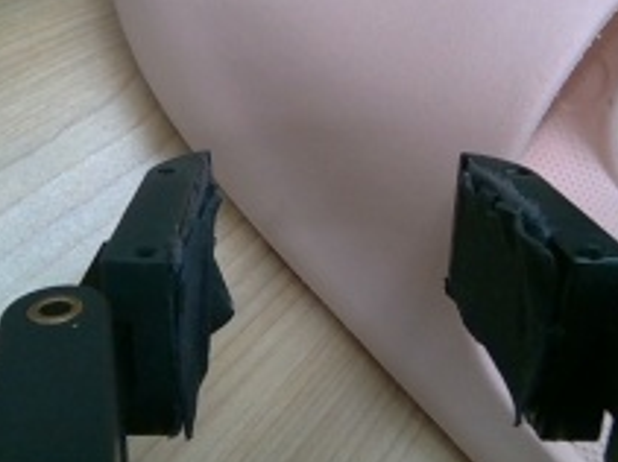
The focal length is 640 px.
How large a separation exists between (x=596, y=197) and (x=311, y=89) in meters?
0.096

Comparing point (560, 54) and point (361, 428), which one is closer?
point (560, 54)

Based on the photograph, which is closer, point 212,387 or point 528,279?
point 528,279

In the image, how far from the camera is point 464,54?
123 mm

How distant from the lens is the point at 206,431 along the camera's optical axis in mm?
149

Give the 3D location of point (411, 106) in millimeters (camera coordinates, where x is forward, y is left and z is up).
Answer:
(127, -20, 25)

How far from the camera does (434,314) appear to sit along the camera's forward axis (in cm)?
13.7

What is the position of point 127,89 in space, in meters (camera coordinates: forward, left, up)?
(0.168, 0.049, 0.039)

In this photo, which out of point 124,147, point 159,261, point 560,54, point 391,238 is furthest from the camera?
point 124,147

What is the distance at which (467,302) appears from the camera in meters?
0.103

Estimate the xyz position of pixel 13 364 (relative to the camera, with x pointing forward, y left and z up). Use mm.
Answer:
(62, 29, -13)

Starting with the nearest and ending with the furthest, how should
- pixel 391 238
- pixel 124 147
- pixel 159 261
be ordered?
pixel 159 261 → pixel 391 238 → pixel 124 147

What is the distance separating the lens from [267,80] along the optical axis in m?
0.140

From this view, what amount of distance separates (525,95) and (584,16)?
0.020 m

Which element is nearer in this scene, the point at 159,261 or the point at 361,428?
the point at 159,261

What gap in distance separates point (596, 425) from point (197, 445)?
0.092 meters

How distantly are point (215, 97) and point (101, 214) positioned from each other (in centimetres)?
4.1

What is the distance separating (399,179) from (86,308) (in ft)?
0.256

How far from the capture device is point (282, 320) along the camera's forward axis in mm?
165

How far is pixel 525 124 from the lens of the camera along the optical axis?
0.384 ft

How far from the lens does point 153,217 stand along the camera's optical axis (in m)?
0.083

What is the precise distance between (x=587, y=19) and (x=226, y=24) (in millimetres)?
75

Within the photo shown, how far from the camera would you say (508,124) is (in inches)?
4.67
